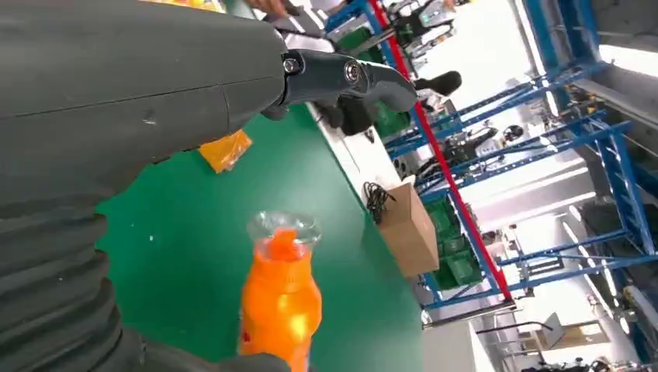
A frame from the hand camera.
If I'm looking through this camera, how far away is the spot at (233, 328)? (Unit: millimeters) -> 406 mm.
What's the depth of the spot at (346, 108) in this frame? (Unit: millimeters) -> 956 mm.
The spot at (233, 328) is how far from the spot at (346, 108)? (Unit: millimeters) -> 700 mm.
